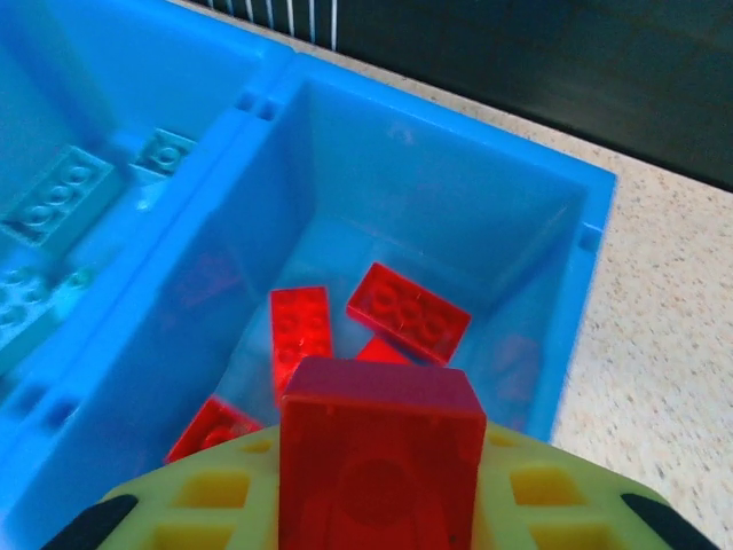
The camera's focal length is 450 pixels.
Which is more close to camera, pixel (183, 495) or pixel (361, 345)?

Pixel (183, 495) is closest.

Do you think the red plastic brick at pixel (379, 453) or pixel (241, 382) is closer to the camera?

The closer one is the red plastic brick at pixel (379, 453).

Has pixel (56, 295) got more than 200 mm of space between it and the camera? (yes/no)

yes

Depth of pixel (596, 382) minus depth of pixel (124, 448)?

Pixel (596, 382) is 94 mm farther back.

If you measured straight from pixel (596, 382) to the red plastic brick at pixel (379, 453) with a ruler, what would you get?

250 mm or so.

